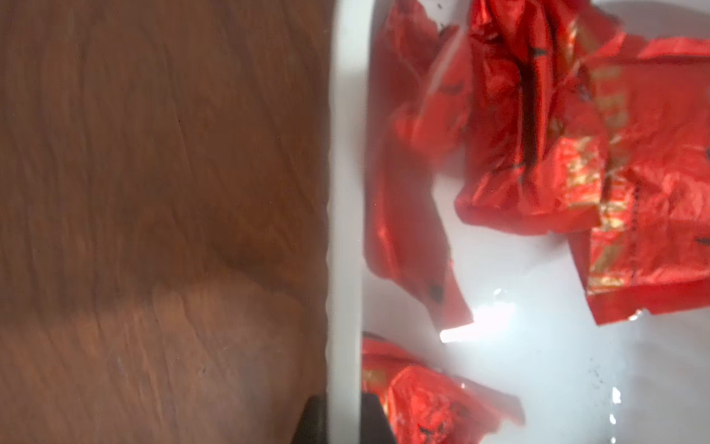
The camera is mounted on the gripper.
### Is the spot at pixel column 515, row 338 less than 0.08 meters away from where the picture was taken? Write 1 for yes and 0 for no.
0

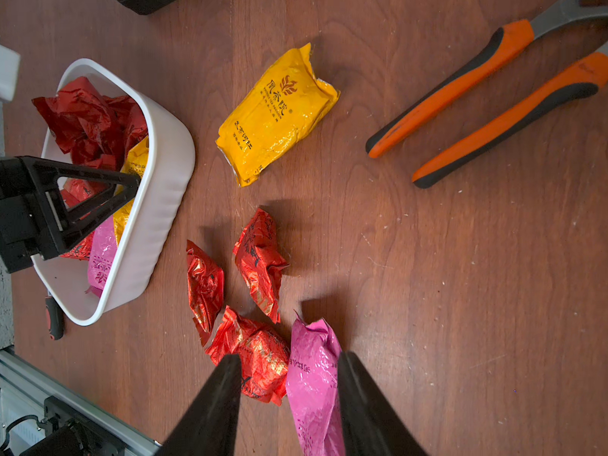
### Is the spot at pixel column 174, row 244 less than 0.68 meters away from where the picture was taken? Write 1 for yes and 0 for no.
1

